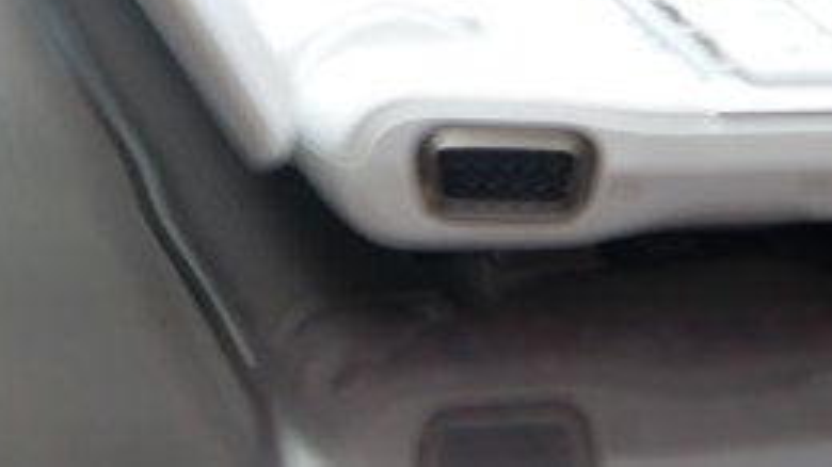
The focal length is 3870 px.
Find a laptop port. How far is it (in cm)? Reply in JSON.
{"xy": [504, 174], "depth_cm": 38.0}
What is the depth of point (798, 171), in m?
0.381
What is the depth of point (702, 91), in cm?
37.9
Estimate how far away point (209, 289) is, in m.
0.397
